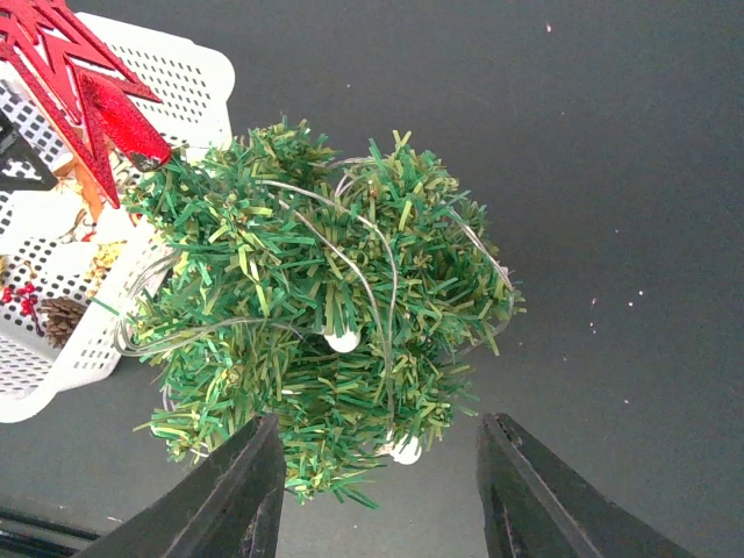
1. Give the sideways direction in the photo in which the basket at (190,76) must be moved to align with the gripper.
right
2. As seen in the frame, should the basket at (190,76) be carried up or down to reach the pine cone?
down
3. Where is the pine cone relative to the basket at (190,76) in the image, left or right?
left
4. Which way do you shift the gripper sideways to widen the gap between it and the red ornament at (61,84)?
right
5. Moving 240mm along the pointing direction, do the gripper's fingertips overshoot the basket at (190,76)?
no
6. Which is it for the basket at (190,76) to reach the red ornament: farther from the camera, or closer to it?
closer
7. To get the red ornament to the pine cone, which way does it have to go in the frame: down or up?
down
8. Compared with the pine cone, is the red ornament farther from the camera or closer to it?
closer
